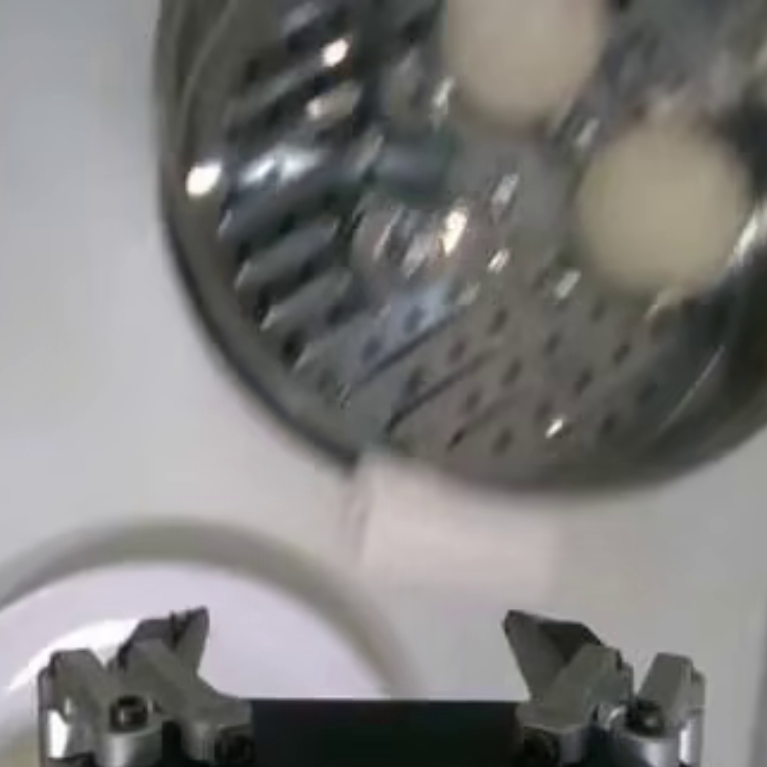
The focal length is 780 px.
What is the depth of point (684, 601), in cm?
51.9
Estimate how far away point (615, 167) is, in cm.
36.1
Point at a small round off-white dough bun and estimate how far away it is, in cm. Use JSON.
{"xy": [522, 46], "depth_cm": 35.9}
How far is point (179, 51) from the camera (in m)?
0.323
